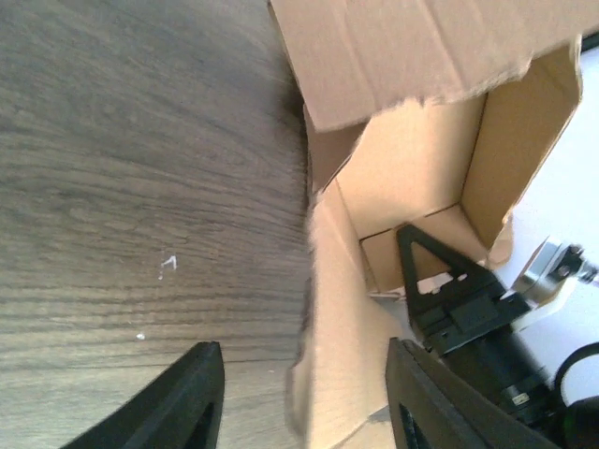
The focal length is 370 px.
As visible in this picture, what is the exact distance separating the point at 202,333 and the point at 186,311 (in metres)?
0.03

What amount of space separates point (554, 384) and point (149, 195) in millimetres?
323

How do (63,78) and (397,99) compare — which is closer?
(397,99)

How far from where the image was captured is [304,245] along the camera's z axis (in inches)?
16.53

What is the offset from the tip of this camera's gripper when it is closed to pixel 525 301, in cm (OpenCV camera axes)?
(14.6, 1.4, 14.5)

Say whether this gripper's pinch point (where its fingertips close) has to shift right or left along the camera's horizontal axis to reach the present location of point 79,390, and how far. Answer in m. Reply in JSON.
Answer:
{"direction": "left", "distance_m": 0.153}

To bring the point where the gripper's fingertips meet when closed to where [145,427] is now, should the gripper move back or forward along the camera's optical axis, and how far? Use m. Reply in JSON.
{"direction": "back", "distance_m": 0.041}

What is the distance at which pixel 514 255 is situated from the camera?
0.73 meters

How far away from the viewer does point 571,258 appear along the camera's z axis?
251 millimetres

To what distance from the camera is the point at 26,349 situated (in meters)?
0.23

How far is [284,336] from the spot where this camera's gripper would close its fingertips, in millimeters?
291

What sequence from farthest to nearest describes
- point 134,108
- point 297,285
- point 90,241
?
1. point 297,285
2. point 134,108
3. point 90,241

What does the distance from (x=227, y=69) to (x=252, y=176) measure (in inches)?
4.61

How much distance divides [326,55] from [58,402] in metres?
0.27

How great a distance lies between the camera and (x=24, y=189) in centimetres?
24.6

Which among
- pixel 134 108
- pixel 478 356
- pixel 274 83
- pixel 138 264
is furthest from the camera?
pixel 274 83

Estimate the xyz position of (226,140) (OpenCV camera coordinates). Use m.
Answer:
(-0.078, -0.088, 0.369)

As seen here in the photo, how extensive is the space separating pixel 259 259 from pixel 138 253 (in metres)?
0.12

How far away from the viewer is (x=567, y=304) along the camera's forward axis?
0.65 metres

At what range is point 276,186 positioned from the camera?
0.41 m

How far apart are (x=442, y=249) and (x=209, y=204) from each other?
208 millimetres

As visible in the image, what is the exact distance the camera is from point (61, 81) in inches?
10.78

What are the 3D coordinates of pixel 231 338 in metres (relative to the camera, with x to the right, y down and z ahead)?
(-0.065, 0.101, 0.334)

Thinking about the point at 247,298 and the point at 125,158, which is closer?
the point at 125,158

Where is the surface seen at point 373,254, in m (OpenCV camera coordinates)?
(0.060, 0.023, 0.310)

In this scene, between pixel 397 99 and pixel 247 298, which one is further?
pixel 247 298

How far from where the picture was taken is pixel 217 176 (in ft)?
1.16
